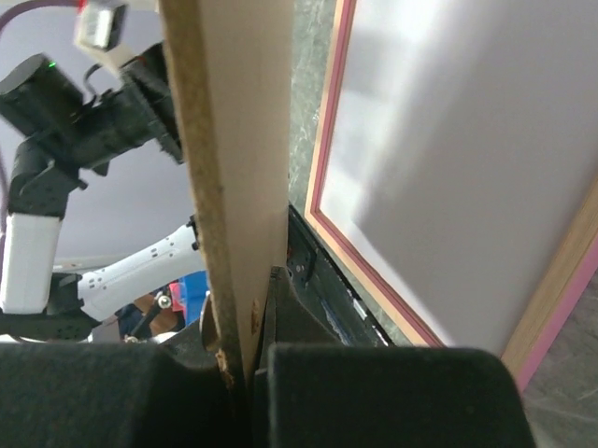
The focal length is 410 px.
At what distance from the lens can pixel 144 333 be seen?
1.22 m

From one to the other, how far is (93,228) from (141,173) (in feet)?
0.55

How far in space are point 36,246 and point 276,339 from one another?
501 mm

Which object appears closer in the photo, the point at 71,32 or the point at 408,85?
the point at 408,85

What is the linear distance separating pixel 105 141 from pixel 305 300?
0.36 m

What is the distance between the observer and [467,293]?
0.34 m

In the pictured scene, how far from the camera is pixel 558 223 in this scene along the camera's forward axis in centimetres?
26.6

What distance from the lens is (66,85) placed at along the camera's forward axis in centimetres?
39.0

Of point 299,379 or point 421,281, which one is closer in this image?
point 299,379

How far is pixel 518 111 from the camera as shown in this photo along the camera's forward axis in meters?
0.28

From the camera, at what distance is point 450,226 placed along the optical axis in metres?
0.35

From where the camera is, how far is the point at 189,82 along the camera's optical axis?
0.177 ft

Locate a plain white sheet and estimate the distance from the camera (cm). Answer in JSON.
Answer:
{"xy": [477, 158], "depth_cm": 31.8}

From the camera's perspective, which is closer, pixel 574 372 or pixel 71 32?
pixel 574 372

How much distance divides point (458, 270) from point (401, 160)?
11.9 centimetres

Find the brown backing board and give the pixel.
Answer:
(231, 140)

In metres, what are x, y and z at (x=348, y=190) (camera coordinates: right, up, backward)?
(0.058, 0.040, -0.491)

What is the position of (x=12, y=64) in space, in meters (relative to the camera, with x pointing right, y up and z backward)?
(-0.469, 0.261, -0.636)

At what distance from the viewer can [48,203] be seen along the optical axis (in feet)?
1.44
